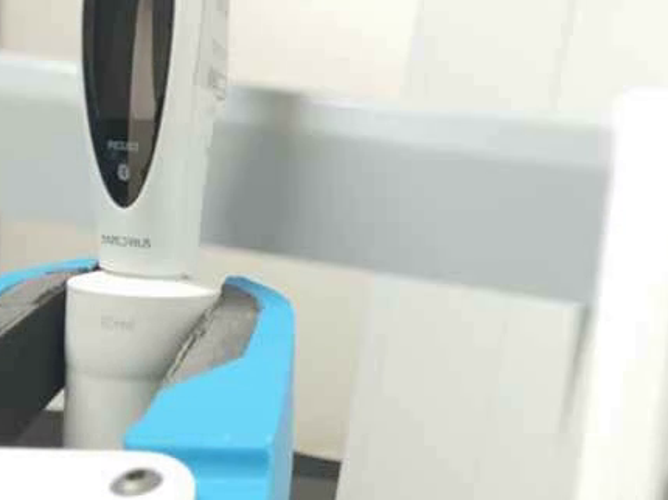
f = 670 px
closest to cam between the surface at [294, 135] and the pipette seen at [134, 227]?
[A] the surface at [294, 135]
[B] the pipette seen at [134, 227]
B
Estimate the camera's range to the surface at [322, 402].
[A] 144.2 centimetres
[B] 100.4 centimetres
B
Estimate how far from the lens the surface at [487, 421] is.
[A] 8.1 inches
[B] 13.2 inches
B
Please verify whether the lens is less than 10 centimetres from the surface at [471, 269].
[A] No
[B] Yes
A
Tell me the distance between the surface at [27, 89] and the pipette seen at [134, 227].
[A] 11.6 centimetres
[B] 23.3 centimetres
A
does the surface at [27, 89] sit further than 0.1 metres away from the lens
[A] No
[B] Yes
B
